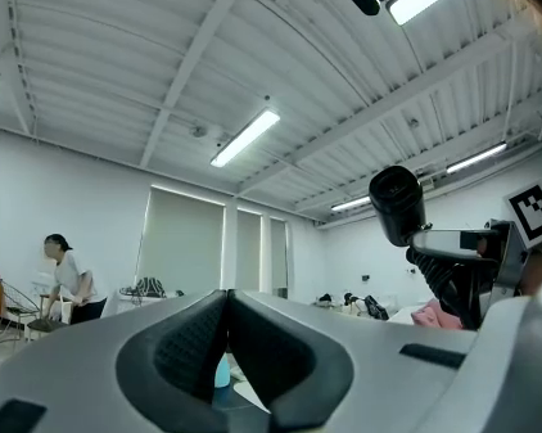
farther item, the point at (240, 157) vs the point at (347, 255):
The point at (347, 255).
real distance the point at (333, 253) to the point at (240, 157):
4.81 m.
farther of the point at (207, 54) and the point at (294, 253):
The point at (294, 253).
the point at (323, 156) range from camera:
3.66 m.
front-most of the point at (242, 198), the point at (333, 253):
The point at (242, 198).
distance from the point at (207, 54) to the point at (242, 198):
3.68 m.
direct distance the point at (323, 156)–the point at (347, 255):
3.94 m.
